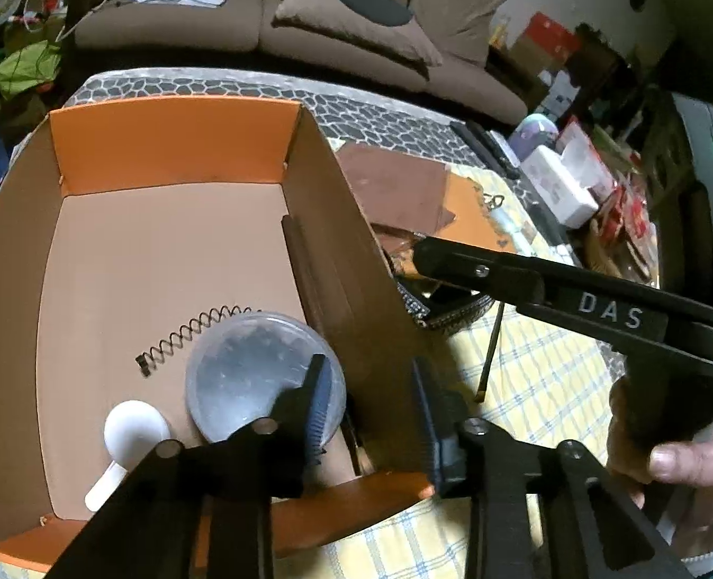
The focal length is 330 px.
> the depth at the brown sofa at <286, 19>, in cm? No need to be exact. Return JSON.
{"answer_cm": 68}
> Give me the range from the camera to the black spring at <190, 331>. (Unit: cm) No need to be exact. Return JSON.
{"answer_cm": 21}
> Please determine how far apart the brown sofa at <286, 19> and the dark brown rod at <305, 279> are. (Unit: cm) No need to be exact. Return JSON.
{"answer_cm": 88}
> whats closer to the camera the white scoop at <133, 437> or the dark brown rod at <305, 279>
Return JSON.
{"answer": "white scoop"}
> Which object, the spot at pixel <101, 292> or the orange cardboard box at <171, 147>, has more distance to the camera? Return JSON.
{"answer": "orange cardboard box at <171, 147>"}
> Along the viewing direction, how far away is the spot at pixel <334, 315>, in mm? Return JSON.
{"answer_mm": 231}
